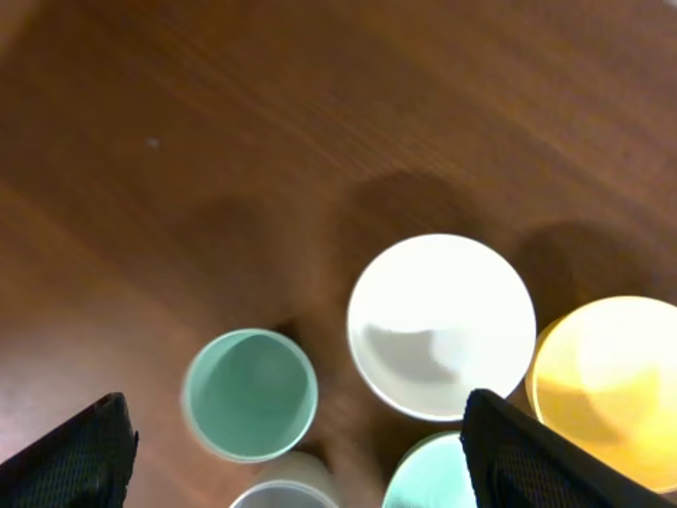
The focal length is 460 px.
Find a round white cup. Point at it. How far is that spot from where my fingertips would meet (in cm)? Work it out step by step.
Where the fingertips would meet: at (298, 417), depth ≈ 9.5 cm
Round white cup: at (440, 325), depth ≈ 34.2 cm
Ahead = object depth - fingertip depth = 34.2 - 9.5 = 24.7 cm
Right of the fingertips ≈ 10.3 cm
Down from the fingertips ≈ 1.9 cm
Distance = √(ahead² + right² + down²) = √(24.7² + 10.3² + 1.9²) = 26.8 cm
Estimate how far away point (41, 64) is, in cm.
39.5
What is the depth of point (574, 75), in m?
0.36
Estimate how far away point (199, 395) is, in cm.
28.3
